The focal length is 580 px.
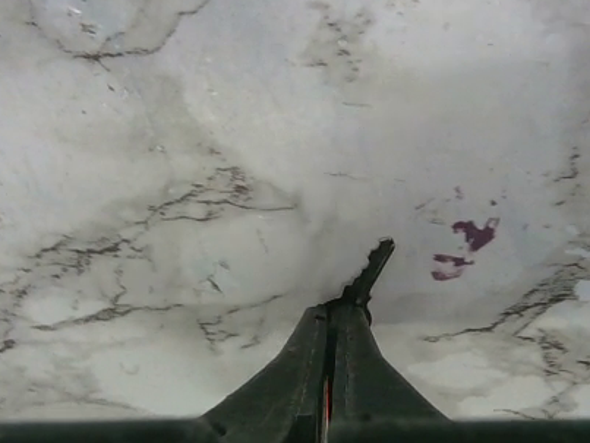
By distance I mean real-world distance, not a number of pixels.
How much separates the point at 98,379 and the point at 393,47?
0.135 m

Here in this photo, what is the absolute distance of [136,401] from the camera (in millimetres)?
187

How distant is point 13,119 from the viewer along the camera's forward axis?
139 mm

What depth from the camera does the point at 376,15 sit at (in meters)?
0.112

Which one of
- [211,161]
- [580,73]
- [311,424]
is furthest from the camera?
[211,161]

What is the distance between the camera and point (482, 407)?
0.537 feet

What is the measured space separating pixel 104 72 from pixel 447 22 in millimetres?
72

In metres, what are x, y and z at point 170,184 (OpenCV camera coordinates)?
(-0.029, -0.009, 0.141)

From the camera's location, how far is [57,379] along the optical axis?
18.7cm

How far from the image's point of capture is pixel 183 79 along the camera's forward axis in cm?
12.6

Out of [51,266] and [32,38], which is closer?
[32,38]

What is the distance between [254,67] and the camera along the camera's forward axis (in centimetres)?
12.2

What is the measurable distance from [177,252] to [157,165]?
2.5cm

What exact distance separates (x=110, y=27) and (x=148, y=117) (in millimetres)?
20

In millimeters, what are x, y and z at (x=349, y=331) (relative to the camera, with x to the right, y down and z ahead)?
(12, 24, 122)

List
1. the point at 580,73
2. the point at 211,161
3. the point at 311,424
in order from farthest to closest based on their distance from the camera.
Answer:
1. the point at 211,161
2. the point at 580,73
3. the point at 311,424

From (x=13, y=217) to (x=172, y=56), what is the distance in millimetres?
64

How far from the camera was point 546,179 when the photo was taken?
123mm

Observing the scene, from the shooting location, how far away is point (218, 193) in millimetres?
140

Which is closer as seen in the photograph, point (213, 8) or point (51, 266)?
point (213, 8)

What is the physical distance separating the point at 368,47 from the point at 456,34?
0.057ft

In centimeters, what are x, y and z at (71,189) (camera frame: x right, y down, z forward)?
(-5.4, -0.8, 14.7)
